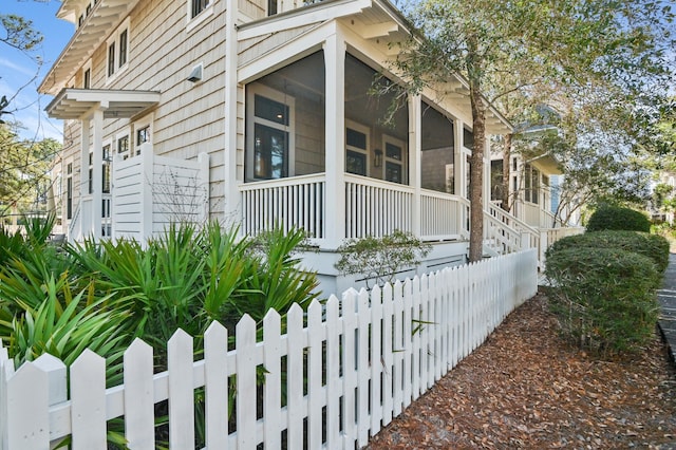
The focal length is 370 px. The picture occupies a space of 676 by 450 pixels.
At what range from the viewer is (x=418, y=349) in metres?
3.17

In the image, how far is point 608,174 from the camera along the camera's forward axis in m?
12.1

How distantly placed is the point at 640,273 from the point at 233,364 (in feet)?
13.8

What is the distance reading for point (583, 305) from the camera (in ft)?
13.3

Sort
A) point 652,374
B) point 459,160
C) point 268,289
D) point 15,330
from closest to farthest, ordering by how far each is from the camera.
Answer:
point 15,330 → point 268,289 → point 652,374 → point 459,160

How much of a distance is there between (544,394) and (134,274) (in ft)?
11.2

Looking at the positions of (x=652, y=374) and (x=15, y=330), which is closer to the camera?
(x=15, y=330)

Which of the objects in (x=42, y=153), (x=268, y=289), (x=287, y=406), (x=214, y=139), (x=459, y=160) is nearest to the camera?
(x=287, y=406)

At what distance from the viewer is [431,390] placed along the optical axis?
3271mm

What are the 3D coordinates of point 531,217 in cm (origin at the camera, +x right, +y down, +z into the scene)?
(868, -35, 1675)

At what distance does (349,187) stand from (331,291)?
1438 millimetres

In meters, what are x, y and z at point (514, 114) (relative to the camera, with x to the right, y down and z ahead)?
(5.68, -3.54, 12.00)

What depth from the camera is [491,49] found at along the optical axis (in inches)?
197

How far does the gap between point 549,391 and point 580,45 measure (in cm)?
376

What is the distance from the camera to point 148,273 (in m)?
2.25

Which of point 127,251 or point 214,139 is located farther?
point 214,139

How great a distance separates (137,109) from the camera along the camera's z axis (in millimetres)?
8852

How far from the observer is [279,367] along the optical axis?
197cm

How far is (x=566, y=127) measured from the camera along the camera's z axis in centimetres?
833

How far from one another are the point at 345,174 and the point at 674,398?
399 centimetres

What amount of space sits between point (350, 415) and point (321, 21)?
15.5ft

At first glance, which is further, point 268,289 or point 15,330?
point 268,289

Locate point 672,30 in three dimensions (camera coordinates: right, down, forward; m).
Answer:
(3.91, -2.28, 4.38)
